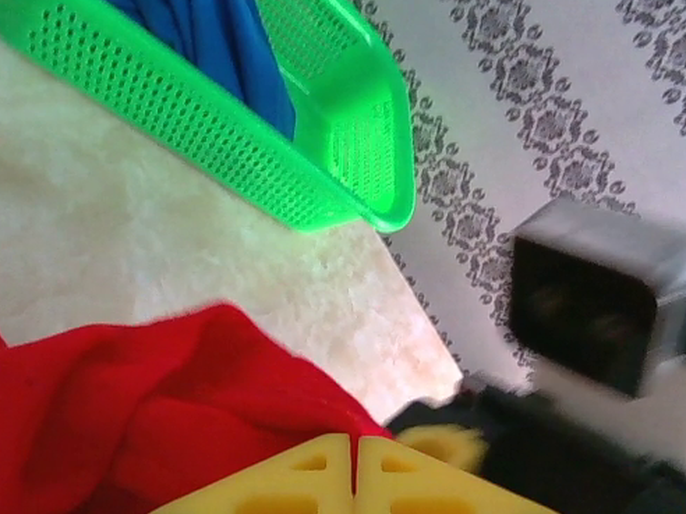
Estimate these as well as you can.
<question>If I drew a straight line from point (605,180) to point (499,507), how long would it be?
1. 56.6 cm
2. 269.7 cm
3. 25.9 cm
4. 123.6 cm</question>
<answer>1.</answer>
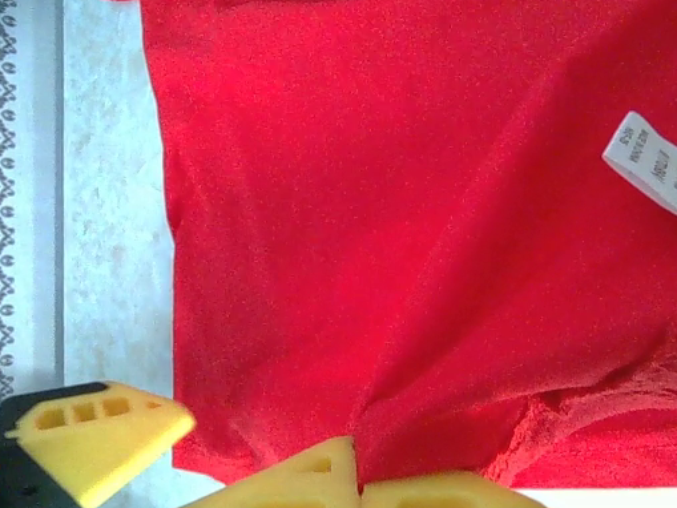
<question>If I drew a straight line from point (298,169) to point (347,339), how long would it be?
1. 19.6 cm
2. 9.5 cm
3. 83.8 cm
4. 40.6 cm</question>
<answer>2.</answer>
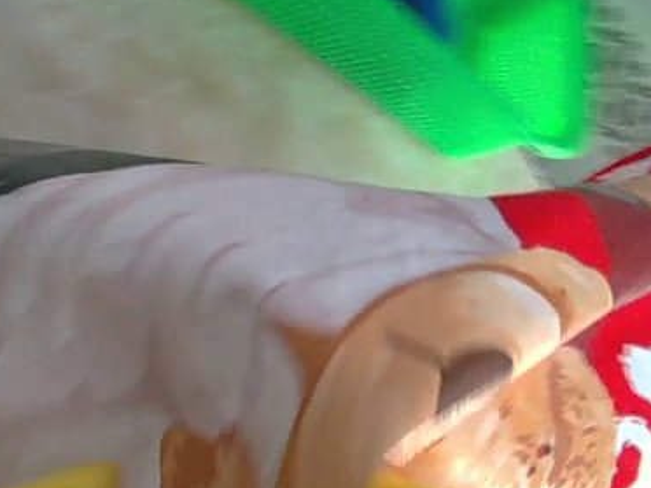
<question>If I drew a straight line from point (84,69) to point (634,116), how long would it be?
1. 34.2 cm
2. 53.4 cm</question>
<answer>2.</answer>
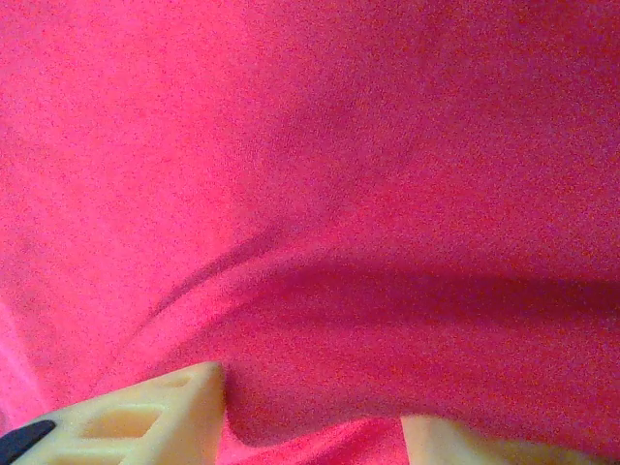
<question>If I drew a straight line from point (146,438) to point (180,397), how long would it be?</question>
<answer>1.3 cm</answer>
